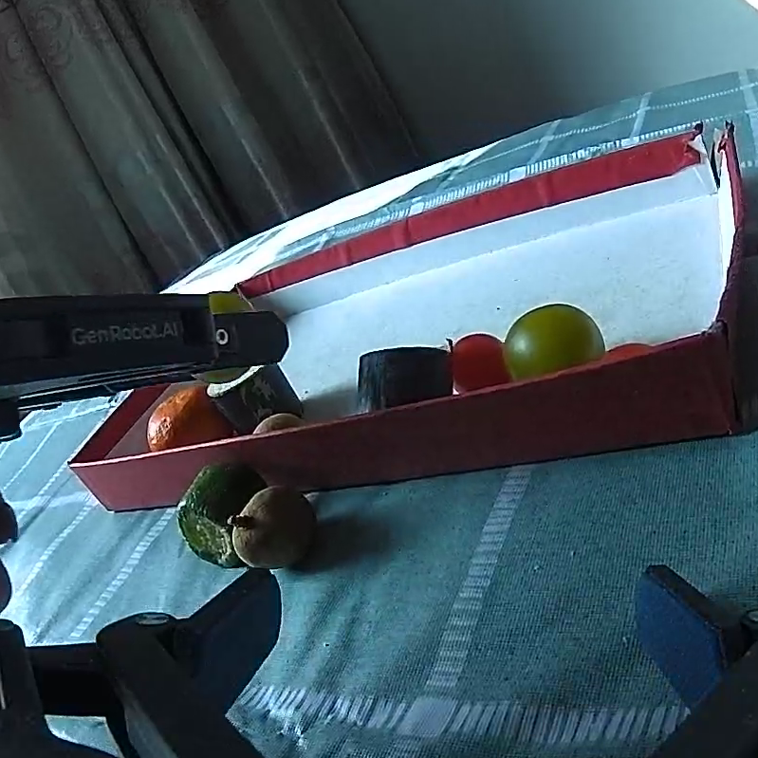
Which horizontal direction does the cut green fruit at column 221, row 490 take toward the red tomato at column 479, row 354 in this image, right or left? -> right
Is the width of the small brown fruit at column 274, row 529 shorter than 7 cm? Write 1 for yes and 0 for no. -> 1
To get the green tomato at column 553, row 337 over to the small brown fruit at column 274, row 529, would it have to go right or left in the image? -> left
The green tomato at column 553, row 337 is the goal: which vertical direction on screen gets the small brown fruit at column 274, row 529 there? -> up
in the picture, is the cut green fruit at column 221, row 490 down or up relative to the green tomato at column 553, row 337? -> down
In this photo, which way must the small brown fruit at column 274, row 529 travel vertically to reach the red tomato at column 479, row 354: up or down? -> up
